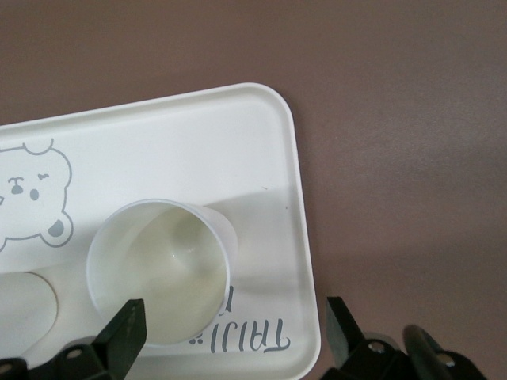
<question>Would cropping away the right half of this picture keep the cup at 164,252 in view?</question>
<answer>Yes.</answer>
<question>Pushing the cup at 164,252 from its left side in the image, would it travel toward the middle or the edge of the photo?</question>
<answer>The middle.</answer>
